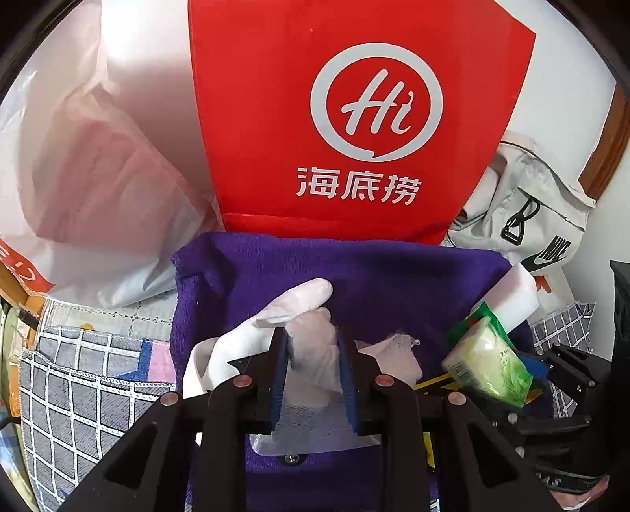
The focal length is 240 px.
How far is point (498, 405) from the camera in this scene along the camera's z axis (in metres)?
0.103

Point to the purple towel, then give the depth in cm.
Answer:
(354, 276), 22.2 cm

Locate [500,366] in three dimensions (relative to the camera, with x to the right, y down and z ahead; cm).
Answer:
(13.3, 6.5, 12.3)

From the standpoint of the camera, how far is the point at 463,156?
144mm

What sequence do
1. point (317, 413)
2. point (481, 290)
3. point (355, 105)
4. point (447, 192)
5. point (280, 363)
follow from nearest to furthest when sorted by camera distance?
point (280, 363), point (355, 105), point (317, 413), point (447, 192), point (481, 290)

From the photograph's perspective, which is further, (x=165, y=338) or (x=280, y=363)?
(x=165, y=338)

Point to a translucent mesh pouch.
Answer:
[315,429]

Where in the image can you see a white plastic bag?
(99, 177)

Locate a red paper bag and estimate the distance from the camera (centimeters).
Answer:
[354,118], 12.4 centimeters

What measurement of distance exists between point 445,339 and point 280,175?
202 mm

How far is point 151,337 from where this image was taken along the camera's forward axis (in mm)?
174

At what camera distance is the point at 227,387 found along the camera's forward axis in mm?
74

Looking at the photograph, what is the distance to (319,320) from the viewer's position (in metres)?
0.123

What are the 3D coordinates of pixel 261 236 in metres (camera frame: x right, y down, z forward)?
(-0.043, -0.031, 0.203)

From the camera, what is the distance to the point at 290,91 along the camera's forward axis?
10.9cm

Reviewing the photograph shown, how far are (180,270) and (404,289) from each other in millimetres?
199

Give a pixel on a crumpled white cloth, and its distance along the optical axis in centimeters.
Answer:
(313, 351), 11.3 centimeters

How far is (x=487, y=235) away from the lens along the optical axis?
0.226 metres

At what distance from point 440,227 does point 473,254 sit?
5.9 cm

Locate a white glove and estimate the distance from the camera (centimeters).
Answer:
(291, 303), 16.5 centimeters

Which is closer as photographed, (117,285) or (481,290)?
(117,285)

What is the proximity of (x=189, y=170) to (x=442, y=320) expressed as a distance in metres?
0.324

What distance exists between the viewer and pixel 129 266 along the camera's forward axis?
0.478ft
